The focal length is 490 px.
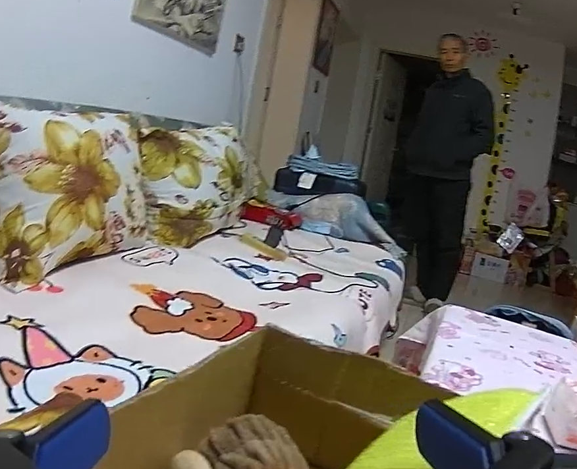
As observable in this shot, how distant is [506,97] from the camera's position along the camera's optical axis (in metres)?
3.785

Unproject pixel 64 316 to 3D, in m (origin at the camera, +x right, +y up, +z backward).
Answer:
(-0.372, -0.130, -0.752)

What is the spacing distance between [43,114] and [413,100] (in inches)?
165.36

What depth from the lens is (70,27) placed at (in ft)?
3.827

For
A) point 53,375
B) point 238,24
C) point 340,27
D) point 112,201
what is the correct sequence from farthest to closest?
point 340,27, point 238,24, point 112,201, point 53,375

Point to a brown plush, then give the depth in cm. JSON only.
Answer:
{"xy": [248, 464], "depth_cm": 25.0}

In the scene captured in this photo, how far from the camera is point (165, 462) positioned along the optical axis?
262 mm

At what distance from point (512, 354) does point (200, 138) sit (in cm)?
107.5

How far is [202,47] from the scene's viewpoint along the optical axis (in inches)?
70.82

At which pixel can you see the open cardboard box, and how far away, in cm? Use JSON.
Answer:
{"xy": [321, 388], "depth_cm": 33.6}

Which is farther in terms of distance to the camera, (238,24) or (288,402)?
(238,24)

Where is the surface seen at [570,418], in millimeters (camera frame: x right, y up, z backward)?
(317, -194, -455)

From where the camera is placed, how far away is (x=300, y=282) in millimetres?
1266

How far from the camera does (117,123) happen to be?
1.111 meters

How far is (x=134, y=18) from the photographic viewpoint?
4.580 feet

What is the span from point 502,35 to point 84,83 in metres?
3.647

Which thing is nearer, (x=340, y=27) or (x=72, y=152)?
(x=72, y=152)

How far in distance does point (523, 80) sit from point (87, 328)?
13.286 ft

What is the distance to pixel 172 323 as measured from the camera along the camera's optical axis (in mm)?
860
